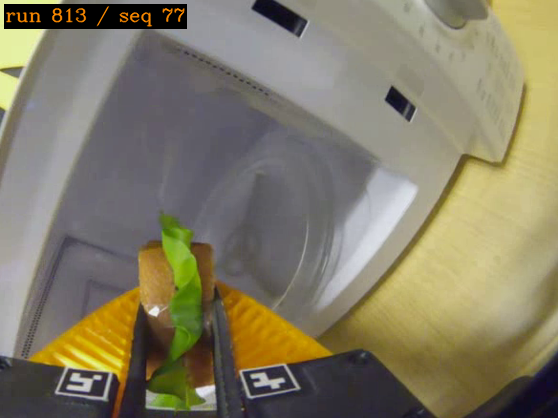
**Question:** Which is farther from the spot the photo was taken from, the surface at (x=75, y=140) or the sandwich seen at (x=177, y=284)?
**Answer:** sandwich seen at (x=177, y=284)

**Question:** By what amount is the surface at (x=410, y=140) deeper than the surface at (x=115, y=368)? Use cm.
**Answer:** 8.0

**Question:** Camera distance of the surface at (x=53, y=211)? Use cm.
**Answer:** 8.8

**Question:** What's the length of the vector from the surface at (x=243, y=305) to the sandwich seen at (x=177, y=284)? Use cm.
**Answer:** 3.2

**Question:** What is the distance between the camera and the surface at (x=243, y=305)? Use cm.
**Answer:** 12.8

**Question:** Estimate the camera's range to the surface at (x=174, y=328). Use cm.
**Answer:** 10.9

